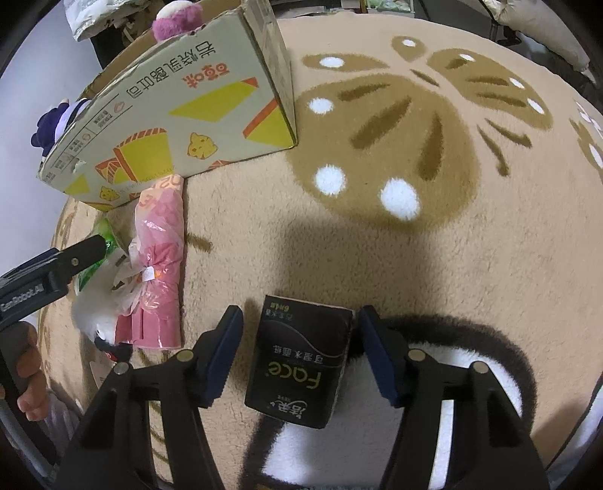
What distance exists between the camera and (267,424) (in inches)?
4.37

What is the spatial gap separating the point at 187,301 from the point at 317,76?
23.0cm

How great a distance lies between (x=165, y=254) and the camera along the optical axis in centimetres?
13.9

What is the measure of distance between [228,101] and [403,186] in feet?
0.385

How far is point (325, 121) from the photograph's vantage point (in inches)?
6.31

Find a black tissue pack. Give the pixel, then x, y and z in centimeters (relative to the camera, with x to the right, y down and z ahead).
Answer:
(302, 362), at (0.1, 5.4, 10.2)

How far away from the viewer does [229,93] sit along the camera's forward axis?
0.103m

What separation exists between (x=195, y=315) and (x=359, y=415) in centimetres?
12.0

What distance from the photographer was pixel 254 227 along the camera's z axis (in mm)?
149

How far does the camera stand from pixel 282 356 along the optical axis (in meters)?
0.106

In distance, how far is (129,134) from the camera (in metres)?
0.110

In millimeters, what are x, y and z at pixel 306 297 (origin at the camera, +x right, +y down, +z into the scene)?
(3, 27, 129)

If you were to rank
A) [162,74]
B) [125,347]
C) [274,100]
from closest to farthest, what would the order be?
[162,74] < [274,100] < [125,347]

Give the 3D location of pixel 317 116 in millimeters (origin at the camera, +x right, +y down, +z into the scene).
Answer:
(14, -107, 164)

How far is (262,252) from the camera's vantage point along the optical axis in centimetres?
14.3

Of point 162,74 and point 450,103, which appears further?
point 450,103

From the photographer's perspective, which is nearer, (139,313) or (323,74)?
(139,313)

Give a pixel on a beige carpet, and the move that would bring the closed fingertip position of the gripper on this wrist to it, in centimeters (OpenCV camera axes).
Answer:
[415,245], offset (6.4, -3.9, -0.8)

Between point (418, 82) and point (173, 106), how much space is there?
205 mm
